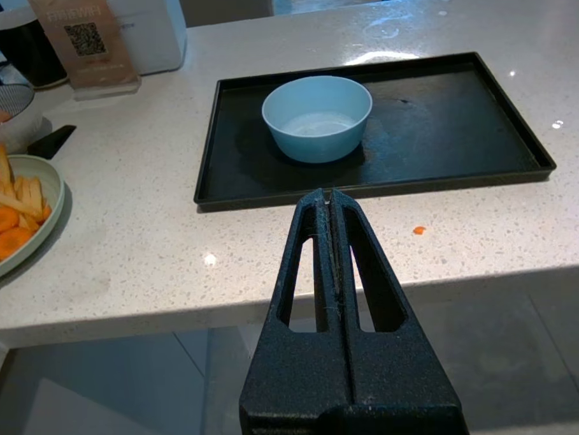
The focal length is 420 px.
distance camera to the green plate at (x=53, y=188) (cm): 45.9
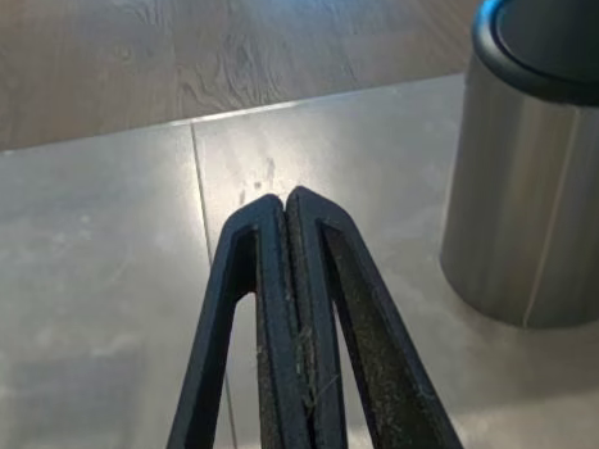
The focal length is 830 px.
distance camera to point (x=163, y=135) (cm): 114.5
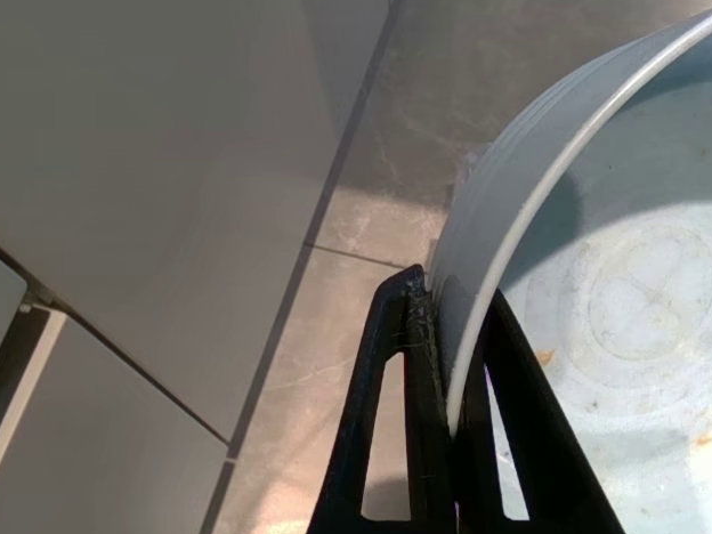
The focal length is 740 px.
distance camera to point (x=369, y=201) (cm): 82.0
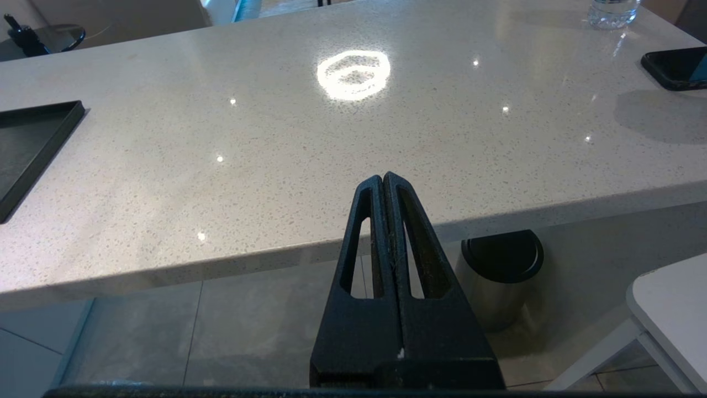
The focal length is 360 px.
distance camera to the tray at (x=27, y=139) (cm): 51.8
